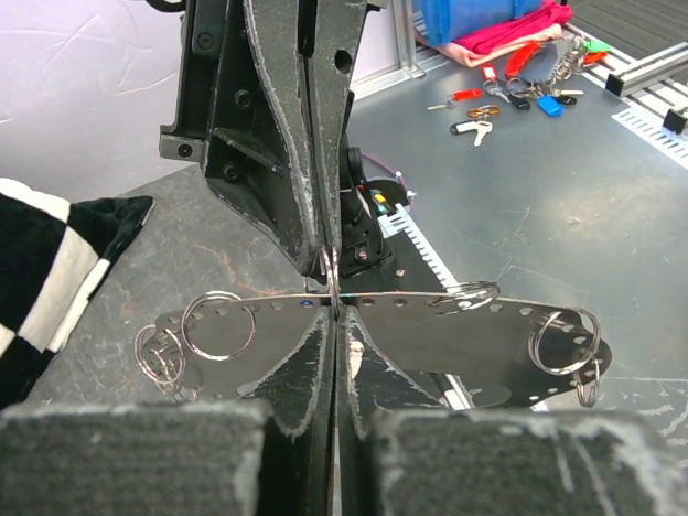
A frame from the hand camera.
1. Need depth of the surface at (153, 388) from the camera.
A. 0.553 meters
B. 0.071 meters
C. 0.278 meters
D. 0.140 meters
A. 0.553 meters
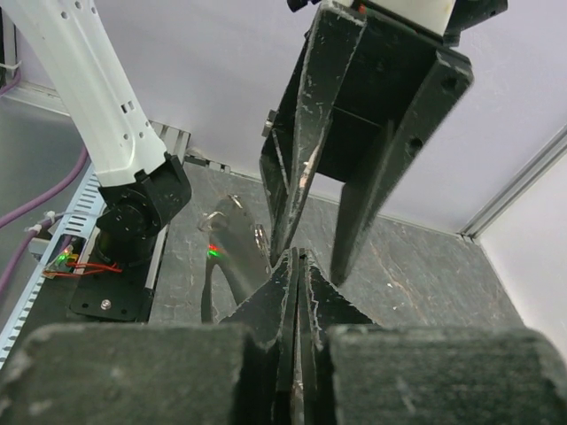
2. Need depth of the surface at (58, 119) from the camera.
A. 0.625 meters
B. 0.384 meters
A. 0.625 meters
